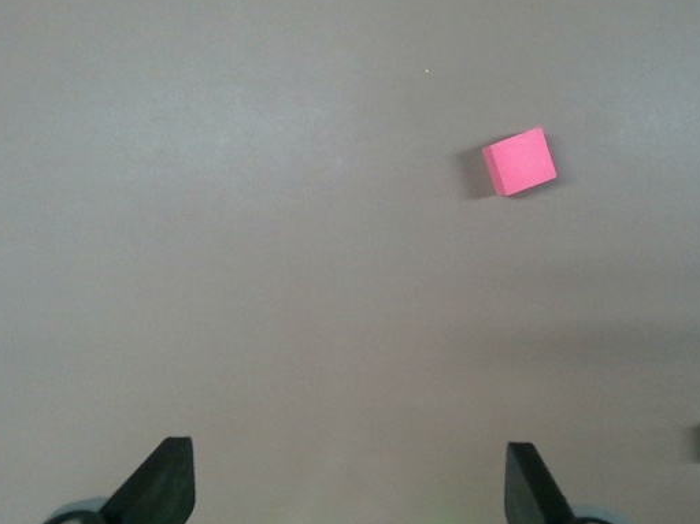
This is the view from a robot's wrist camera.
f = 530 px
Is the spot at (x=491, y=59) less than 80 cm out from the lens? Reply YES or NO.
YES.
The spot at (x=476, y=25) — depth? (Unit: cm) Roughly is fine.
The spot at (x=476, y=25) sits about 62 cm away.
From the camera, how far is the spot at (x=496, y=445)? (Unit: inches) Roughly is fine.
Somewhere near 27 in.
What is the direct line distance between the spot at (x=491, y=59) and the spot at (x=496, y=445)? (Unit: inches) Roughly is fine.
19 in or so.
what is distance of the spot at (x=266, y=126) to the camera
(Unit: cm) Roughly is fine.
Estimated at 66 cm.
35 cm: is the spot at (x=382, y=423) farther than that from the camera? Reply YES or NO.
YES.
